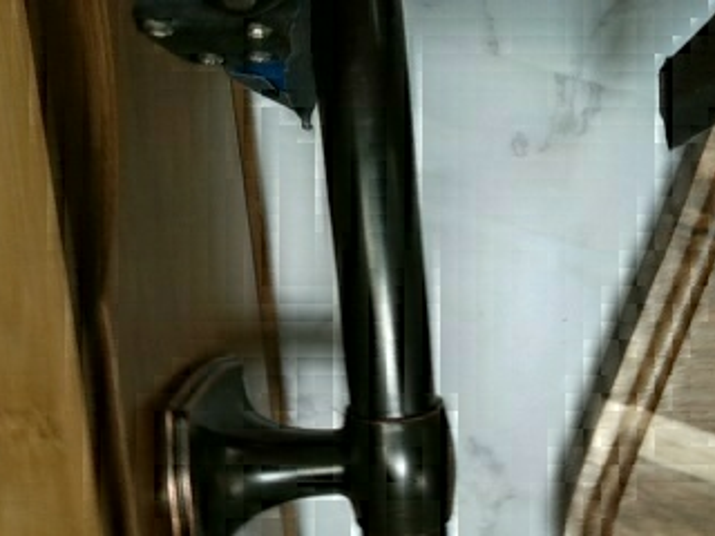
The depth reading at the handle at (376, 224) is 0.151 m.
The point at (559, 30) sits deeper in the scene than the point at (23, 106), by 0.101 m.
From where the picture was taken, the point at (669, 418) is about 0.216 m away.
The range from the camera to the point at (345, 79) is 0.146 m.
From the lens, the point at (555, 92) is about 0.220 m away.
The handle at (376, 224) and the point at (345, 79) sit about 0.032 m from each other.
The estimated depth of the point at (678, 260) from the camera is 0.210 m.
